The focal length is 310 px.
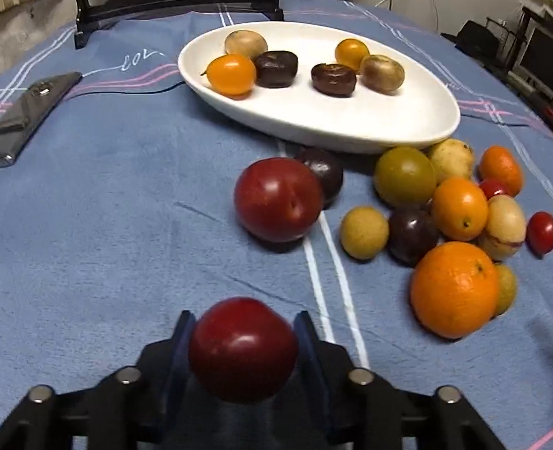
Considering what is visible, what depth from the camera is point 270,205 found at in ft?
0.426

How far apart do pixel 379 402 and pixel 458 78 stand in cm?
48.0

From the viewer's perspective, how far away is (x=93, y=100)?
0.228 metres

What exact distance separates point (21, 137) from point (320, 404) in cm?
28.6

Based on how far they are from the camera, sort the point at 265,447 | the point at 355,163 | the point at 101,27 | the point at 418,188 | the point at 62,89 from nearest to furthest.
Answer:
the point at 265,447, the point at 418,188, the point at 355,163, the point at 62,89, the point at 101,27

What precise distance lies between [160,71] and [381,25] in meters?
0.464

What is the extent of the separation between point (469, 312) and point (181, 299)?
127 millimetres

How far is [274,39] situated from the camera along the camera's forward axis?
1.015ft

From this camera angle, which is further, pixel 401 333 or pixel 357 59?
pixel 357 59

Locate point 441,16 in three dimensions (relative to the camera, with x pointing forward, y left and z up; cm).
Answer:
(103.4, -81.6, 98.8)

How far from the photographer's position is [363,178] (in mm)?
190

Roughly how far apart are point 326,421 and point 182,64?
245 millimetres

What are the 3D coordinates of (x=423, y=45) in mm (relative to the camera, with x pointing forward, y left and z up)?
(442, -277, 329)

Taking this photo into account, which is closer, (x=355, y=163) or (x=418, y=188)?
(x=418, y=188)

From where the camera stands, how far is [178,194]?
165 mm

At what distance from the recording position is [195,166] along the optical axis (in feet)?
0.585

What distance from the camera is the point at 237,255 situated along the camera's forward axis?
0.145 meters

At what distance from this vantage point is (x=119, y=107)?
0.220m

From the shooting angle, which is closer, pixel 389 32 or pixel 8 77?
pixel 8 77

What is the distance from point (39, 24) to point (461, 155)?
1415mm

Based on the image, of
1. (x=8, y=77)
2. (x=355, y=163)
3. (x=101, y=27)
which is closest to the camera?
(x=355, y=163)

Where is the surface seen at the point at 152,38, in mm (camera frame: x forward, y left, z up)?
(332, 159, 257)

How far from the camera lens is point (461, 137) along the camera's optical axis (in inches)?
10.09
